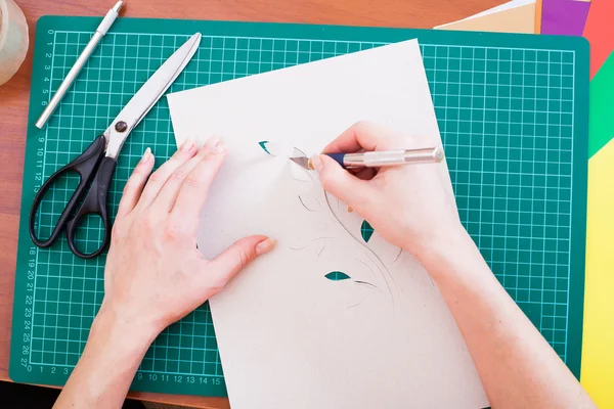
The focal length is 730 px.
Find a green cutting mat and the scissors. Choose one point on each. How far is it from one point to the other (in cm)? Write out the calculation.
Green cutting mat: pixel (480, 135), depth ~ 58.3 cm
Scissors: pixel (107, 157), depth ~ 57.9 cm
Offset across the image ~ 29.8 cm
Depth offset = 58.3 - 57.9 = 0.4 cm
Straight-line distance = sqrt(offset across the image**2 + depth offset**2) = sqrt(29.8**2 + 0.4**2) = 29.8 cm
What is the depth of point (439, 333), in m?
0.566
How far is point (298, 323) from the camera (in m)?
0.572
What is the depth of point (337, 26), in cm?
58.5
